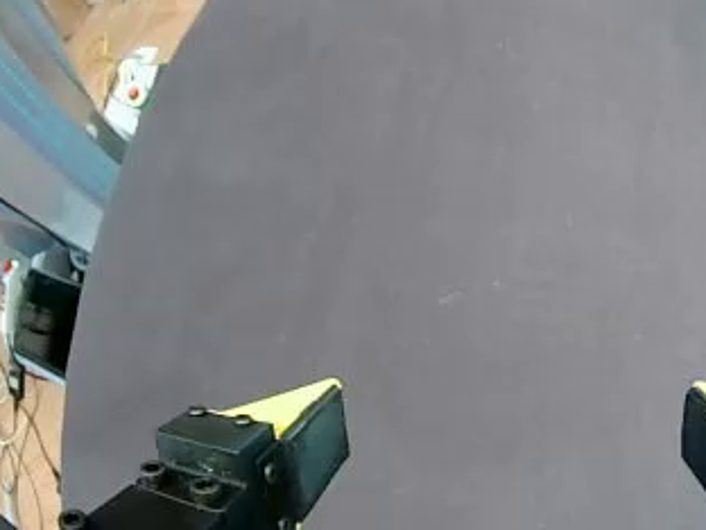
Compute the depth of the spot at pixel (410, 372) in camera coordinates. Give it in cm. It's about 34.8 cm away.
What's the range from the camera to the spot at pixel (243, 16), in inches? It's roughly 18.8 in from the lens.
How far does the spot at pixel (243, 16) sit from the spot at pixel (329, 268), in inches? 12.2 in
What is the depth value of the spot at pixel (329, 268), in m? Somewhere near 0.380 m.
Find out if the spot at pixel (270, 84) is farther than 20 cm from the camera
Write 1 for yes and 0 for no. 1
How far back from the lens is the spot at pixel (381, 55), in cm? 42.9 cm, roughly.
